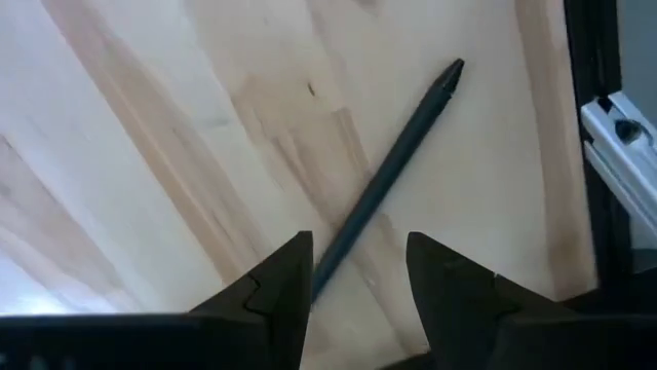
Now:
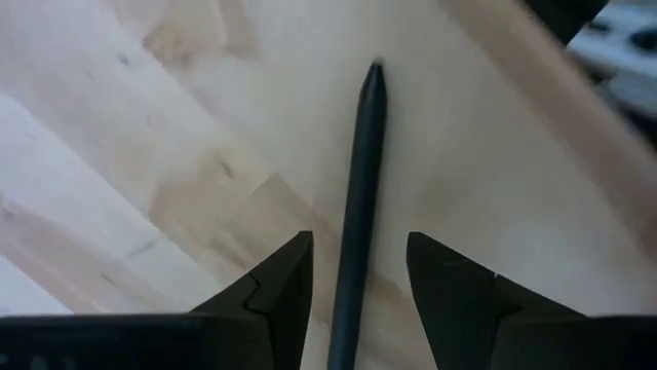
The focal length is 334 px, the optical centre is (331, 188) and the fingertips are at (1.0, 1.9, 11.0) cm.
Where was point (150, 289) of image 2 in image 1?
[213, 160]
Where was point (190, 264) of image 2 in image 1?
[250, 149]
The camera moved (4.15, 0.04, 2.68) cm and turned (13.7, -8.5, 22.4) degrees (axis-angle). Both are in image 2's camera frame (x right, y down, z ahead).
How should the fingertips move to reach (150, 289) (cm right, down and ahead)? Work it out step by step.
In image 1: (213, 160)
Lens distortion: small
Without the rotation = (213, 160) rotated by (-13.7, 8.5, -22.4) degrees = (277, 275)
Shift in x = 277 - 150 = 127 px
Pixels from centre = 277 - 331 = -54 px
Depth = (focal length * move right - pixels from centre * move ahead) / shift = (334 * 4.15 - (-54) * 2.68) / 127 = (1386.1 - (-144.72)) / 127 = 1530.82 / 127 = 12.1 cm
Right of the camera = (x - centre x) * depth / focal length = (150 - 331) * 12.1 / 334 = -6.6 cm
Down from the camera = (y - centre y) * depth / focal length = (289 - 188) * 12.1 / 334 = 3.7 cm
Offset = (right, down, depth) - fingertips = (-6.6, 3.7, 12.1) - (1.0, 1.9, 11.0) = (-7.6, 1.8, 1.1) cm
Between the fingers? no
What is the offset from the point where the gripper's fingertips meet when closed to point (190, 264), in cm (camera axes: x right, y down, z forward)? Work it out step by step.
In image 1: (250, 149)
Lens distortion: small
Without the rotation = (250, 149) rotated by (-13.7, 8.5, -22.4) degrees = (306, 251)
Shift in x = 306 - 190 = 116 px
Pixels from centre = 306 - 331 = -25 px
Depth = (focal length * move right - pixels from centre * move ahead) / shift = (334 * 4.15 - (-25) * 2.68) / 116 = (1386.1 - (-67)) / 116 = 1453.1 / 116 = 12.5 cm
Right of the camera = (x - centre x) * depth / focal length = (190 - 331) * 12.5 / 334 = -5.3 cm
Down from the camera = (y - centre y) * depth / focal length = (264 - 188) * 12.5 / 334 = 2.8 cm
Offset = (right, down, depth) - fingertips = (-5.3, 2.8, 12.5) - (1.0, 1.9, 11.0) = (-6.3, 0.9, 1.5) cm
Between the fingers? no
